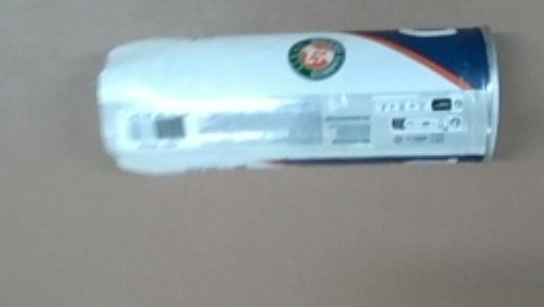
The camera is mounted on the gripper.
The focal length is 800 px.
(1) From the image, estimate how long the can really is. Answer in a sentence.
Solution: It's 20.6 centimetres long.
(2) Not the length, the width: how wide is the can? Answer in a sentence.
Solution: I'd put it at 6.9 centimetres.
